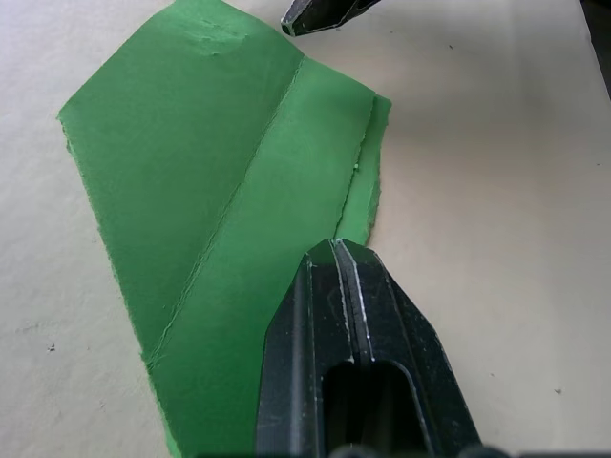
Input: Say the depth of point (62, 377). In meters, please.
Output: Its depth is about 0.08 m.
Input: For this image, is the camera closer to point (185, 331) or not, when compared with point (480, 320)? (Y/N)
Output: Y
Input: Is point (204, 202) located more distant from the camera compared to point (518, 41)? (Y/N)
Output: N
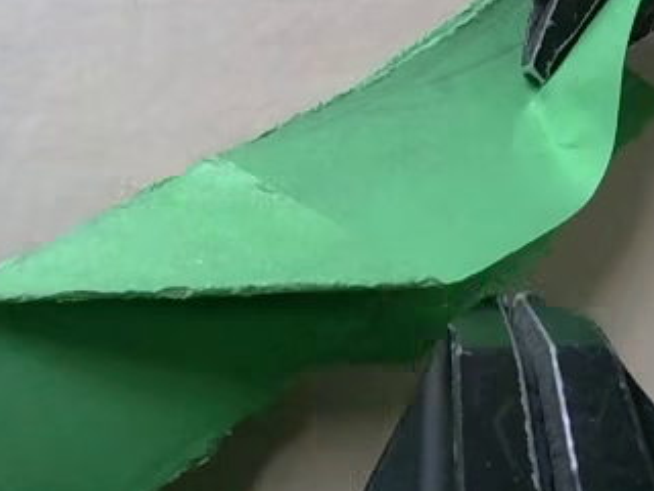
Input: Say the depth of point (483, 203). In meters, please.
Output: Its depth is about 0.11 m.
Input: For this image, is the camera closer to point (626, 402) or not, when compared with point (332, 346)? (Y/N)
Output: Y
